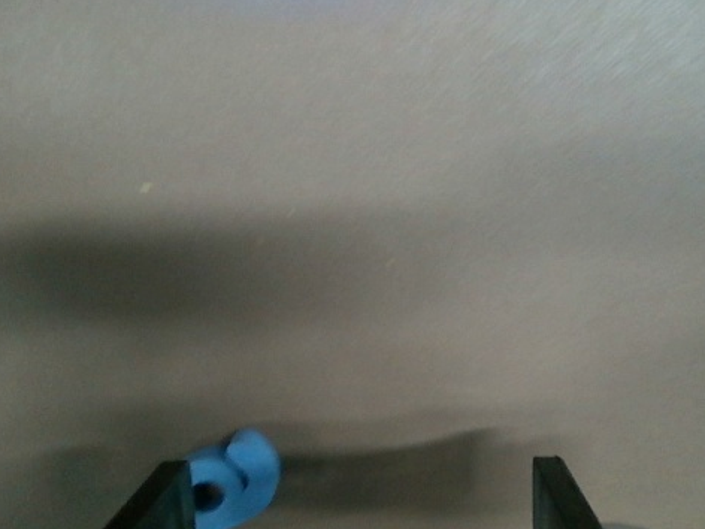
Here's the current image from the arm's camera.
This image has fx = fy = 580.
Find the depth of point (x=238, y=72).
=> 15.2 cm
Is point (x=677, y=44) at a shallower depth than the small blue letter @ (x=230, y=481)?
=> yes
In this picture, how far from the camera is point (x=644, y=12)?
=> 14.2 cm
